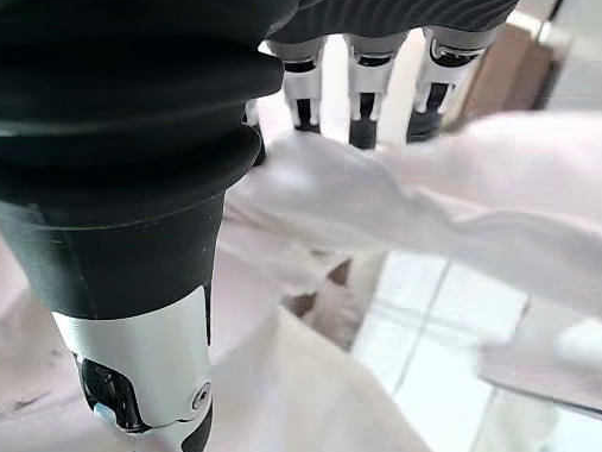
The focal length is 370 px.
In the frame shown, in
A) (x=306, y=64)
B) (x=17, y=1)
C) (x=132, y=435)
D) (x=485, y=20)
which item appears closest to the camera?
(x=17, y=1)

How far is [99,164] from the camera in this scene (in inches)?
2.02

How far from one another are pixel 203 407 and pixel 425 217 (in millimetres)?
113

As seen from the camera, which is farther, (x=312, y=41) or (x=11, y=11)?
(x=312, y=41)

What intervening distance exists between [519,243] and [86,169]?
0.145m

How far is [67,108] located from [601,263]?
16.0 cm

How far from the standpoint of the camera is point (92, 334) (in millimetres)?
65

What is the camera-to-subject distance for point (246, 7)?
2.13 inches

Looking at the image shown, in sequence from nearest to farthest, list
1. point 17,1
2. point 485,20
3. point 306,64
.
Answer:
point 17,1 < point 485,20 < point 306,64

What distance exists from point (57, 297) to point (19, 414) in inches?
5.21

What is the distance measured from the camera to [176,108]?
51 mm

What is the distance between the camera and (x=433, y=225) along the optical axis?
15.3 cm

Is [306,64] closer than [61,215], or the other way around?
[61,215]

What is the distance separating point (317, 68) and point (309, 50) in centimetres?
1.5

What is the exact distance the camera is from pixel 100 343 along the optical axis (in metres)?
0.066

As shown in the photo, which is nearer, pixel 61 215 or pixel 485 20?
pixel 61 215

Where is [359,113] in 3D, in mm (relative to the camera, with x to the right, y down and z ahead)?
(23, -44, 150)

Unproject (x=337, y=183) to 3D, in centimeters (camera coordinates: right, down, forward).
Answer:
(1.6, -1.8, 15.7)

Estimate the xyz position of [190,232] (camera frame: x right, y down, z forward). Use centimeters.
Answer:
(-1.8, 0.1, 6.3)

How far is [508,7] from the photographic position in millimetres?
103

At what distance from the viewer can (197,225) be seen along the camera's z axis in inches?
2.49

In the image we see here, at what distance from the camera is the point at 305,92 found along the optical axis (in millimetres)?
139
